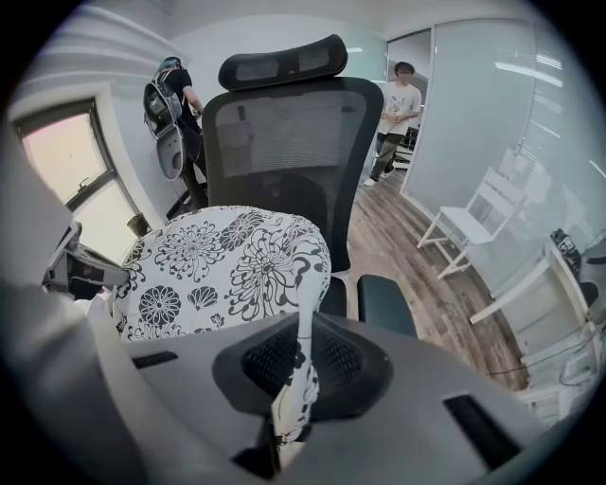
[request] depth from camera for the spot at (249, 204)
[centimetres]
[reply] 39.3 cm or so.
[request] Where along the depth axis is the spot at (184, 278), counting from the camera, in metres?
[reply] Around 0.193 m.
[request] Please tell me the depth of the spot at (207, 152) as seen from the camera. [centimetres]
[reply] Looks like 35.0 cm.
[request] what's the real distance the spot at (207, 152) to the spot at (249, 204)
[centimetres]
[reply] Just about 22.1 cm.
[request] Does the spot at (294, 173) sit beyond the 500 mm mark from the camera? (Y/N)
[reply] N
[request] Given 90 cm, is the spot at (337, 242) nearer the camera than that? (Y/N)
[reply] Y
